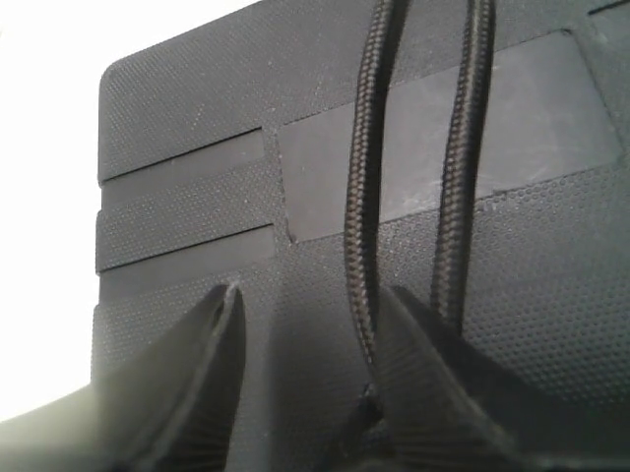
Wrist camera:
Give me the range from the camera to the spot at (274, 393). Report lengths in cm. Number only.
13.4
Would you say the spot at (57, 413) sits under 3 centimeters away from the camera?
nope
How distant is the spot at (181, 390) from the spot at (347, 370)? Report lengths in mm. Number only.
67
